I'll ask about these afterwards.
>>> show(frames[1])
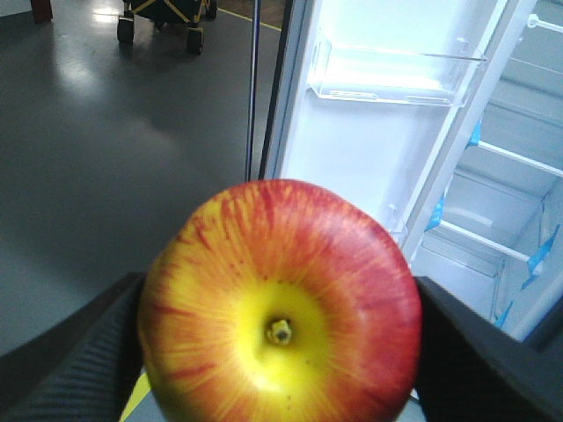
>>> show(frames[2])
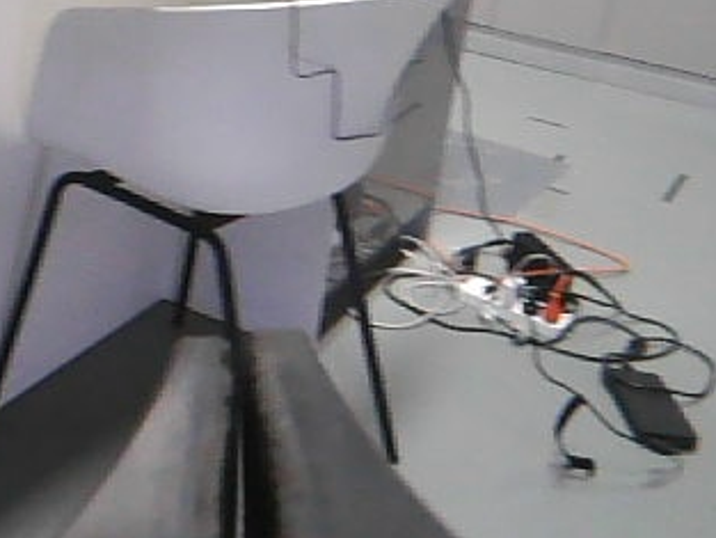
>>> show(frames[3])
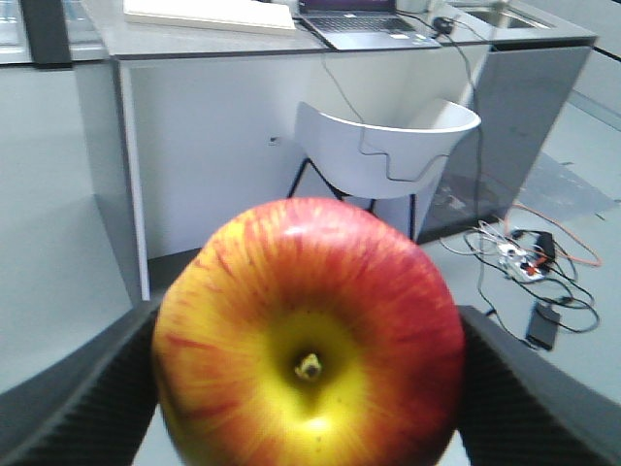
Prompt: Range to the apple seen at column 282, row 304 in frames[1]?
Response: About 3.7 inches

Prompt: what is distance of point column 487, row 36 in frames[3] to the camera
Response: About 62.0 inches

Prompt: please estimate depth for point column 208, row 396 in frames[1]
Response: About 3.4 inches

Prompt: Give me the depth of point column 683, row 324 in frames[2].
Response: About 95.8 inches

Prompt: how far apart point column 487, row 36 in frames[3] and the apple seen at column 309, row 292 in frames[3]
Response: About 66.7 inches

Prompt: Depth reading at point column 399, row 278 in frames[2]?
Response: About 94.2 inches

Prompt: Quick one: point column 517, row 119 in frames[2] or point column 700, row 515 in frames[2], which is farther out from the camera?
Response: Point column 517, row 119 in frames[2]

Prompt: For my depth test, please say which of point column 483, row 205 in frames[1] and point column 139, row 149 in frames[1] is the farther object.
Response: Point column 139, row 149 in frames[1]

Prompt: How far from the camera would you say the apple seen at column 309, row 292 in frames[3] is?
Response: About 4.0 inches

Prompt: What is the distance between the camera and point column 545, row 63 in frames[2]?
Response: About 162.4 inches

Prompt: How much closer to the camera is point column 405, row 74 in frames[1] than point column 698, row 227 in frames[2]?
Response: 85.8 inches

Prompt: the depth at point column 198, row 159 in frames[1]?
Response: About 93.8 inches

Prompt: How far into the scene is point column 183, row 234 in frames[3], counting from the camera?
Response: About 72.4 inches

